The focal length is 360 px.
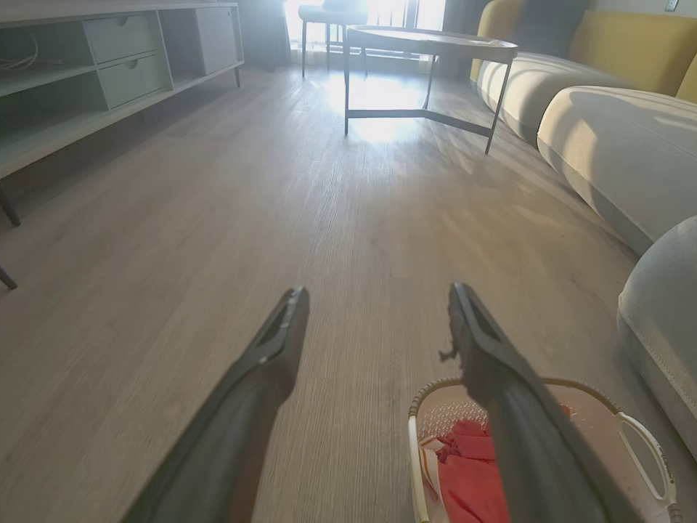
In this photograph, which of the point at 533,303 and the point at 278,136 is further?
the point at 278,136

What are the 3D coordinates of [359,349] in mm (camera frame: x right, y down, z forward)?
(22, 177, 723)

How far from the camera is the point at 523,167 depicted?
1.511 meters

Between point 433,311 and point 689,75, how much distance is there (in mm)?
1726

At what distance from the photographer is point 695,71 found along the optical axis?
1320mm

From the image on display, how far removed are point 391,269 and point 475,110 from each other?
1.798m

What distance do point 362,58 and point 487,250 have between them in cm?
273.2

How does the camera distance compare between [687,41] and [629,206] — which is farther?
[687,41]

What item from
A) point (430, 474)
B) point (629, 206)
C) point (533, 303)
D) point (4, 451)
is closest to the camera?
point (430, 474)

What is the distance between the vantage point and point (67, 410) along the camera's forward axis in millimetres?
631

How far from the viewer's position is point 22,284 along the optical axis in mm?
879

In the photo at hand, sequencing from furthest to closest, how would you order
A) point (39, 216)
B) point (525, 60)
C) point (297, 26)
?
point (297, 26)
point (525, 60)
point (39, 216)

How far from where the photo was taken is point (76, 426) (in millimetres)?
608

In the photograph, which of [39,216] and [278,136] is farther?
[278,136]

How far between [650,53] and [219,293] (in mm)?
2244

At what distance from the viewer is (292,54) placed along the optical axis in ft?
10.374

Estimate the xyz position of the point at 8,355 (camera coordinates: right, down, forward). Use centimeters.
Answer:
(-64.5, 17.9, 71.9)

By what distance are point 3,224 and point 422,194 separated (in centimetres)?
128.2

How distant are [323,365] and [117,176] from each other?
111.1 cm

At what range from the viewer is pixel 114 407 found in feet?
2.077

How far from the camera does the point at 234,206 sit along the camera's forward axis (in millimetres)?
1171

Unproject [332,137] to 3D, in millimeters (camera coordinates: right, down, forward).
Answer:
(-76, -606, 1724)

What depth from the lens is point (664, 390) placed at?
535 millimetres
